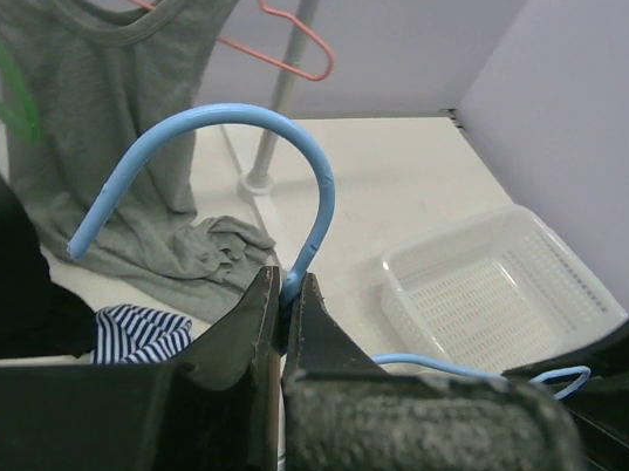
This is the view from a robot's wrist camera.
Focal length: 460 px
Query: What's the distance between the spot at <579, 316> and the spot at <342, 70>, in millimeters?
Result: About 610 millimeters, straight-line.
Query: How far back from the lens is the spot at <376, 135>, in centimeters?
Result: Its depth is about 96.5 centimeters.
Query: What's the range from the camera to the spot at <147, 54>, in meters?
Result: Looks like 0.425 meters.
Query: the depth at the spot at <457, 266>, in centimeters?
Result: The depth is 78.4 centimeters.
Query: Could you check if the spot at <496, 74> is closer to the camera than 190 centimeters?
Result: yes
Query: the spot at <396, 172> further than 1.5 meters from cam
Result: no
